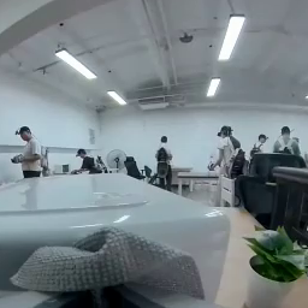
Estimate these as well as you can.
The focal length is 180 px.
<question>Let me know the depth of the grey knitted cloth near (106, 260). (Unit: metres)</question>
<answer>0.073 m</answer>
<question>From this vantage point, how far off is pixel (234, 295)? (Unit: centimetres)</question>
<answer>33.9 cm</answer>
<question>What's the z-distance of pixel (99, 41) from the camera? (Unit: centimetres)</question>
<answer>325.1 cm</answer>
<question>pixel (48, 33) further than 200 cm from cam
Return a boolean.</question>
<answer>True</answer>
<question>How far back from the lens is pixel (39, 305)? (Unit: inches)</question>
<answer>2.0 in</answer>
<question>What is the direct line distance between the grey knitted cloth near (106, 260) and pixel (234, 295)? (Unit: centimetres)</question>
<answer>43.0 cm</answer>
